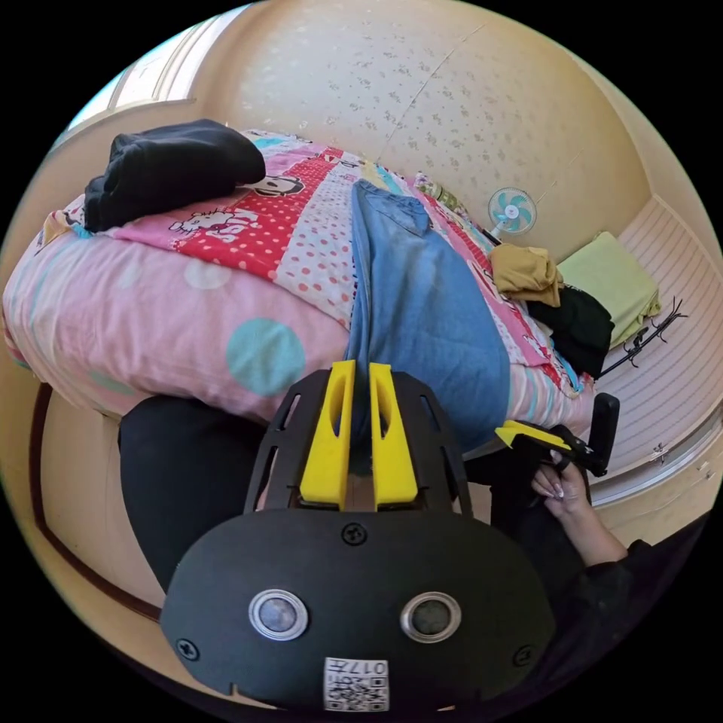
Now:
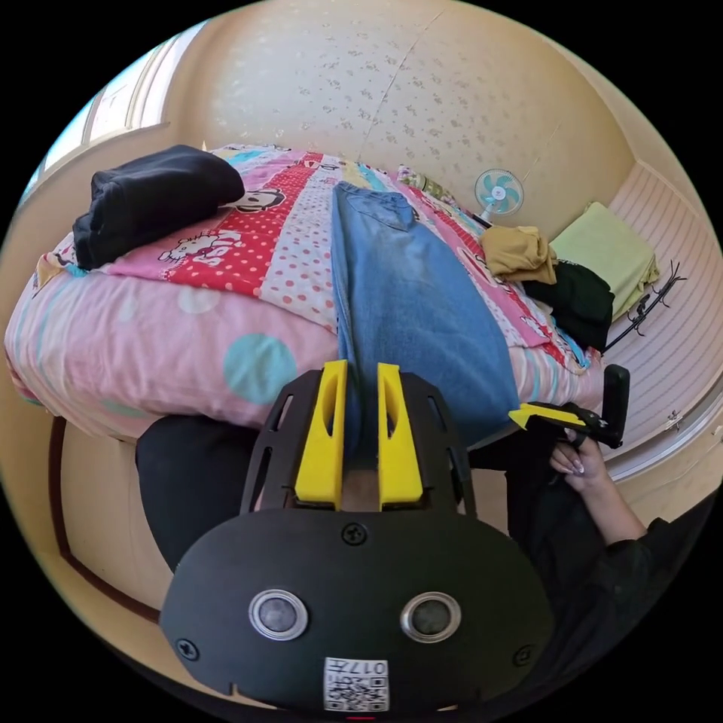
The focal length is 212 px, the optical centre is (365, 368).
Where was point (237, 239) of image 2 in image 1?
[253, 219]
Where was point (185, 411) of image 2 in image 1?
[177, 393]
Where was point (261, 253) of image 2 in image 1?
[278, 237]
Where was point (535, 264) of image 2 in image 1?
[542, 286]
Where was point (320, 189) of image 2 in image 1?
[339, 184]
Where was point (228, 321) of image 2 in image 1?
[237, 302]
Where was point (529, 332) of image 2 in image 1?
[530, 351]
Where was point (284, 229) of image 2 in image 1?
[302, 217]
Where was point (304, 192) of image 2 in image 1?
[323, 184]
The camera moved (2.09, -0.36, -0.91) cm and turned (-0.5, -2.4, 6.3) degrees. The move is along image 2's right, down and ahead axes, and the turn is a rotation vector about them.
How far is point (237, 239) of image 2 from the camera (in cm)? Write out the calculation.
Same point in image 1: (253, 219)
Lens distortion: too large to triangulate
Depth ≈ 27.4 cm
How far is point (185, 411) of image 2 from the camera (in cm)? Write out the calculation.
Same point in image 1: (177, 393)
Lens distortion: too large to triangulate
Depth ≈ 19.5 cm
